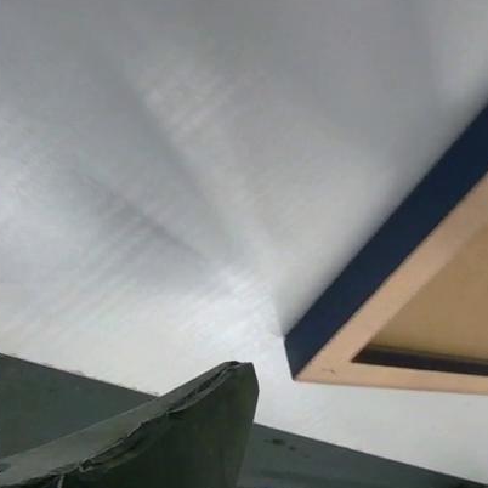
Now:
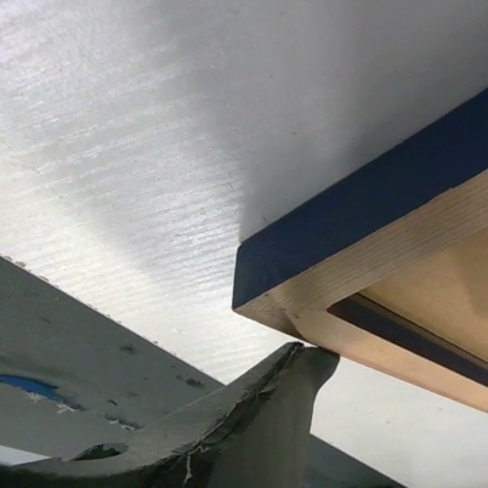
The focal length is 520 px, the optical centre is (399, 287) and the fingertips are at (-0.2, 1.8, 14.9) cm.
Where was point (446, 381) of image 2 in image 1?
[452, 381]
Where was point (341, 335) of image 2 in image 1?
[366, 374]
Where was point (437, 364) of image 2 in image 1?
[442, 372]
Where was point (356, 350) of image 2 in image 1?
[375, 376]
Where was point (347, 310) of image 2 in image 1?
[367, 356]
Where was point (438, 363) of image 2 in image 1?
[443, 371]
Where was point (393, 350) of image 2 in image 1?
[405, 372]
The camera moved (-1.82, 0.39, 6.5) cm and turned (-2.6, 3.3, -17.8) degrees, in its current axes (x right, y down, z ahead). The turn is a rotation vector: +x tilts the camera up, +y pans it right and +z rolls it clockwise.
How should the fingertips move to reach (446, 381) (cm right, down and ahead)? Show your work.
Same point in image 1: (452, 381)
Lens distortion: small
With the camera's turn undone = (452, 381) rotated by (2.6, -3.3, 17.8) degrees = (395, 364)
Disparity in x = 395 - 446 = -51 px
Pixels from centre = 395 - 399 = -4 px
Depth = (focal length * move right - pixels from centre * move ahead) / disparity = (520 * (-1.82) - (-4) * 6.5) / (-51) = (-946.4 - (-26)) / (-51) = -920.4 / (-51) = 18.0 cm
Right of the camera = (x - centre x) * depth / focal length = (446 - 399) * 18.0 / 520 = 1.6 cm
Down from the camera = (y - centre y) * depth / focal length = (381 - 287) * 18.0 / 520 = 3.3 cm
Offset = (right, down, depth) - fingertips = (1.6, 3.3, 18.0) - (-0.2, 1.8, 14.9) = (1.8, 1.5, 3.1) cm
Would closing now pinch that exact spot? no
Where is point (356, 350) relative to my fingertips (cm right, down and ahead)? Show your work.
Same point in image 1: (375, 376)
Lens distortion: small
With the camera's turn undone = (375, 376) rotated by (2.6, -3.3, 17.8) degrees = (323, 337)
Disparity in x = 323 - 356 = -33 px
Pixels from centre = 323 - 399 = -76 px
Depth = (focal length * move right - pixels from centre * move ahead) / disparity = (520 * (-1.82) - (-76) * 6.5) / (-33) = (-946.4 - (-494)) / (-33) = -452.4 / (-33) = 13.7 cm
Right of the camera = (x - centre x) * depth / focal length = (356 - 399) * 13.7 / 520 = -1.1 cm
Down from the camera = (y - centre y) * depth / focal length = (350 - 287) * 13.7 / 520 = 1.7 cm
Offset = (right, down, depth) - fingertips = (-1.1, 1.7, 13.7) - (-0.2, 1.8, 14.9) = (-0.9, -0.1, -1.2) cm
Would closing now pinch that exact spot? maybe
